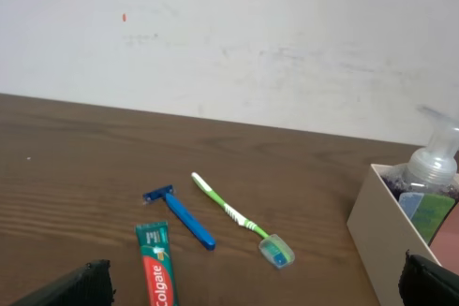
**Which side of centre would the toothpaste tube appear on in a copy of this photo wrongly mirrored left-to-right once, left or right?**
right

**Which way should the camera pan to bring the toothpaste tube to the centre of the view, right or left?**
left

